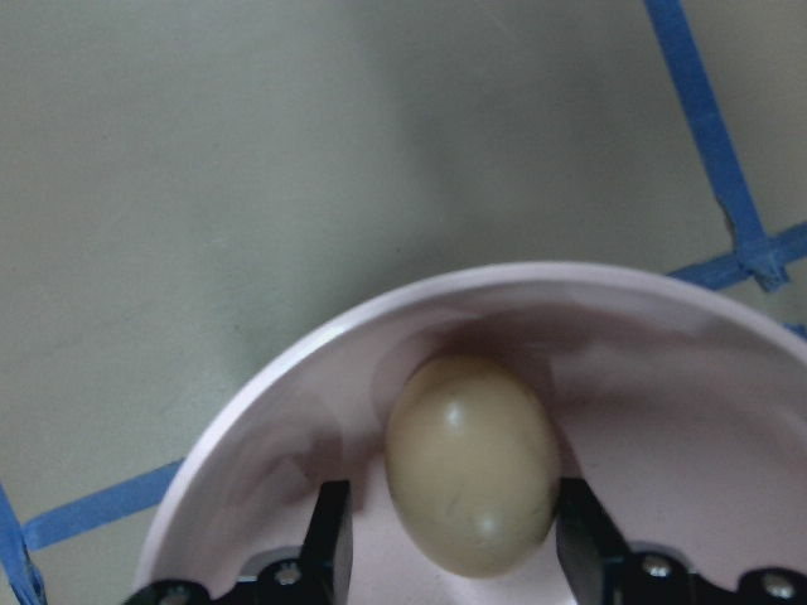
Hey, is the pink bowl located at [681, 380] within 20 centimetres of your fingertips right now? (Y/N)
Y
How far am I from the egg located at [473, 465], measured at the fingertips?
28 millimetres
